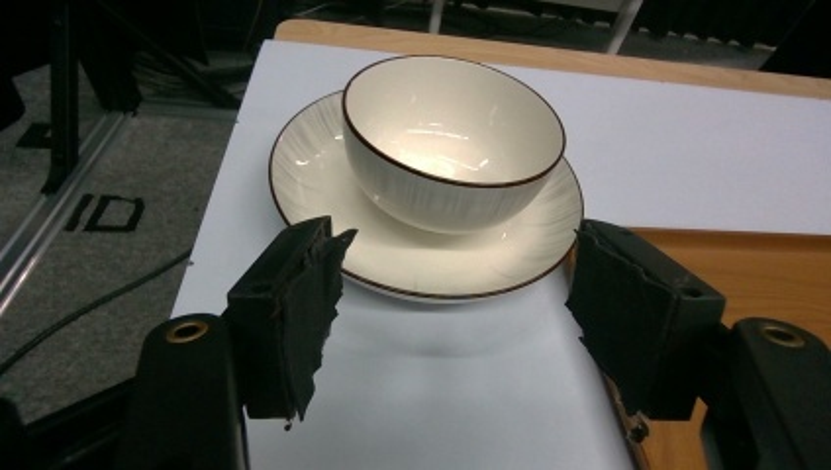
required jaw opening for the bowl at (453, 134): 11cm
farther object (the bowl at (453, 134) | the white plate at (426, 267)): the bowl
